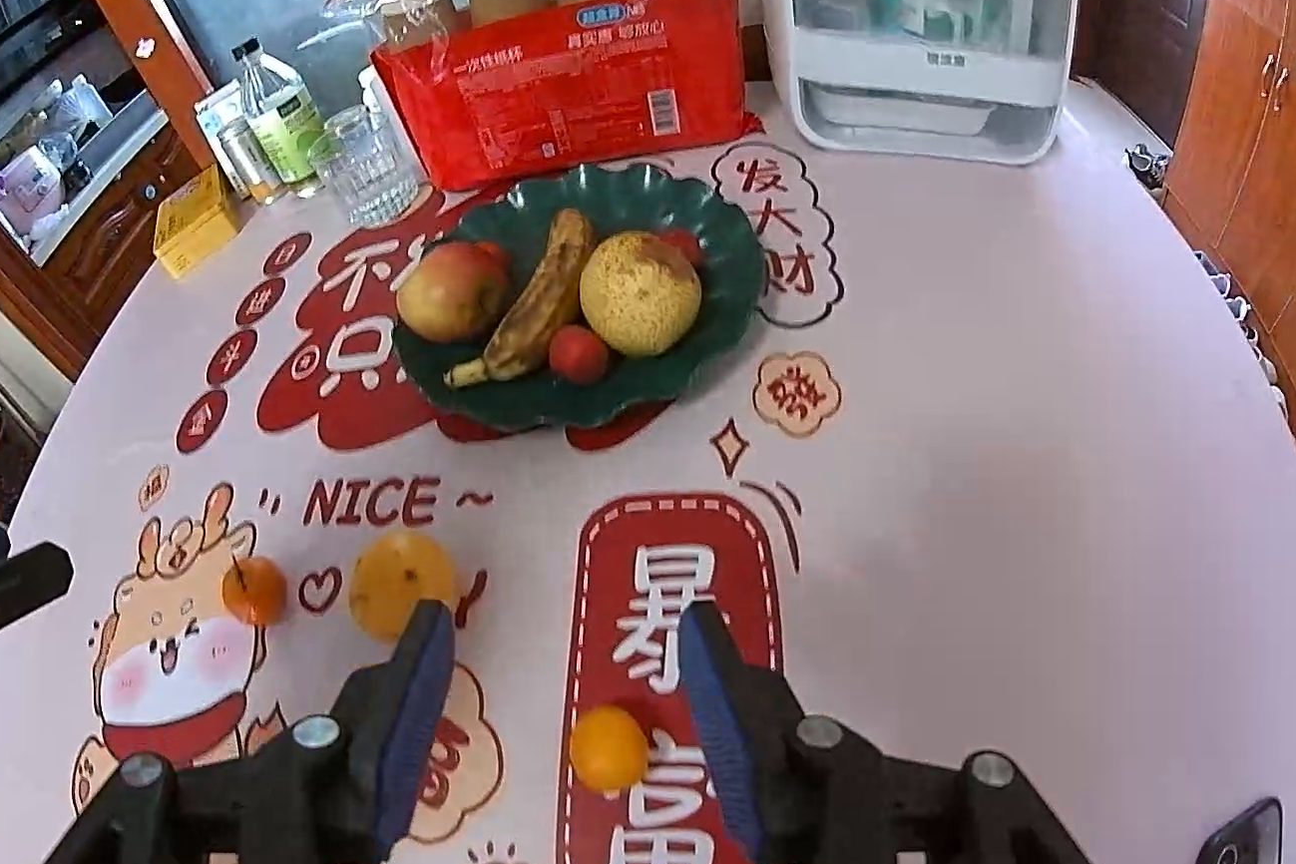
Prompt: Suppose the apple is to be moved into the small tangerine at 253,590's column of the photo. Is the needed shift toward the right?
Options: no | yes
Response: no

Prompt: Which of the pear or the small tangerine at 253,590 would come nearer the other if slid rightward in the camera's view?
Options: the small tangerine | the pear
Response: the small tangerine

